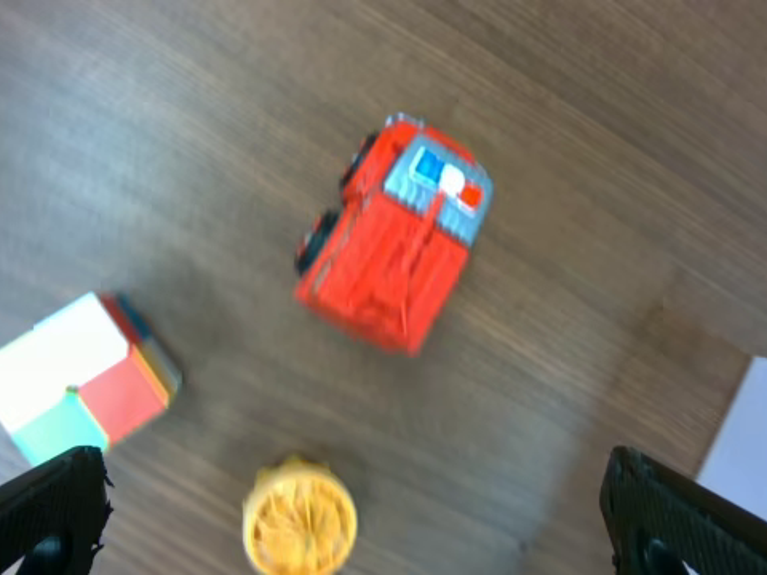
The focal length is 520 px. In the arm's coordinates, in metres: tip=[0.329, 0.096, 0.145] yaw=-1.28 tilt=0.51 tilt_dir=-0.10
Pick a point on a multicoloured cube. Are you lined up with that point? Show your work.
Multicoloured cube: pixel (80, 380)
Going straight down, the gripper lands at: (287, 362)
Error right in the picture ~ -0.077 m
Error up in the picture ~ 0.001 m
Picture right, in the arm's axes = (cos(yaw), sin(yaw)) = (cos(-1.28), sin(-1.28)) = (0.287, -0.958)
Picture up, in the arm's axes = (-sin(yaw), cos(yaw)) = (0.958, 0.287)
Move = error right * picture right + error up * picture up = -0.077 * (0.287, -0.958) + 0.001 * (0.958, 0.287) = (-0.021, 0.074) m
Target = tip + move = (0.329, 0.096) + (-0.021, 0.074) = (0.308, 0.170) m
Length of the move = sqrt((-0.021)**2 + 0.074**2) = 0.077 m
Lined up (within 0.02 m)? 0.077 >= 0.02, so no
